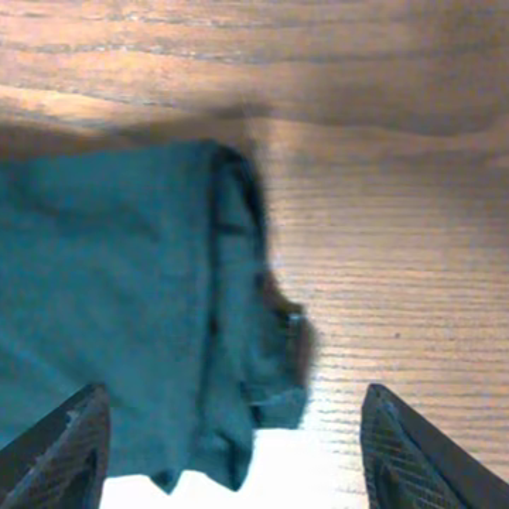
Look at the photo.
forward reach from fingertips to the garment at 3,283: 12 centimeters
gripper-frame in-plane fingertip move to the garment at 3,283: left by 11 centimeters, down by 3 centimeters
